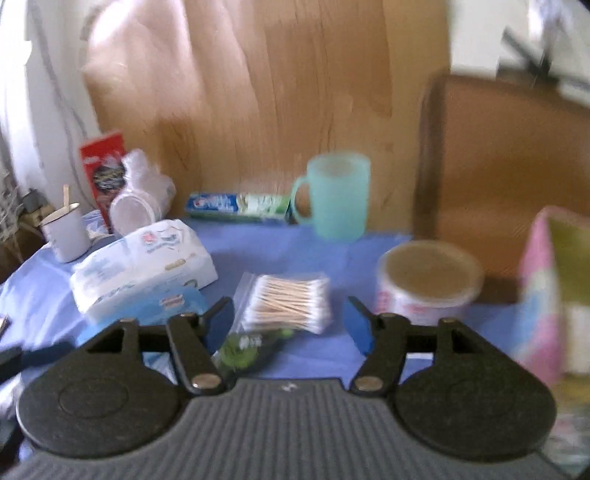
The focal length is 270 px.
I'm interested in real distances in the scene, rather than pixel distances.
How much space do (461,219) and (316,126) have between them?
0.811ft

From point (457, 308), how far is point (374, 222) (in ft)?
0.857

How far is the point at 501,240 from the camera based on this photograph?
0.302m

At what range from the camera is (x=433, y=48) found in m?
0.259

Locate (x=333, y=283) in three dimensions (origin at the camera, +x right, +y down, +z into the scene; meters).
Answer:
(0.048, 0.047, 0.273)

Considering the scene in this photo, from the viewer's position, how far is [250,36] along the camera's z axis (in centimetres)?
33.2

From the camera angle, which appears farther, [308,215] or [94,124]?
[94,124]

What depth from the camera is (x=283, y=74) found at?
0.352 metres

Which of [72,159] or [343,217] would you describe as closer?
[343,217]

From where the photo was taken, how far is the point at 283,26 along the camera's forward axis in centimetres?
31.0

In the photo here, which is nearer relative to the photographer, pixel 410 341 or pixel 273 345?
pixel 410 341

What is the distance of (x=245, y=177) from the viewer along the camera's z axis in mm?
469

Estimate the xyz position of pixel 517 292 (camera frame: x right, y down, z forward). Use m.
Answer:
(0.236, 0.057, 0.202)

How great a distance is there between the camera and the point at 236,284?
0.947ft

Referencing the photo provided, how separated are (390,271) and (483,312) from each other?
10.9 cm

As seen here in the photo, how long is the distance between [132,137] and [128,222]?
0.243 meters

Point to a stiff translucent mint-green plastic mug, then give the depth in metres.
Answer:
[339, 196], 0.318 metres

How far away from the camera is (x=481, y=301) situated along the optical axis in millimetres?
208
